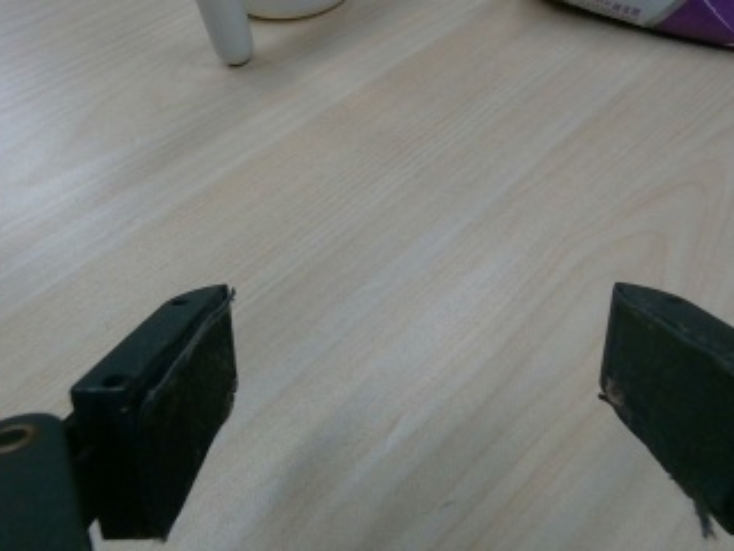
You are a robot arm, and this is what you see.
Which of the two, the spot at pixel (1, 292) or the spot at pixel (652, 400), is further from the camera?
The spot at pixel (1, 292).
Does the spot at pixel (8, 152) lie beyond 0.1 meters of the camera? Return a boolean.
True
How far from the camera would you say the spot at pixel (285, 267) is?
0.160 meters.
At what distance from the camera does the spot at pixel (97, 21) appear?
0.254 meters.
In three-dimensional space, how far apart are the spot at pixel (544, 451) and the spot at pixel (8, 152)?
0.222 meters.
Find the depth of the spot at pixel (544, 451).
0.124 meters.
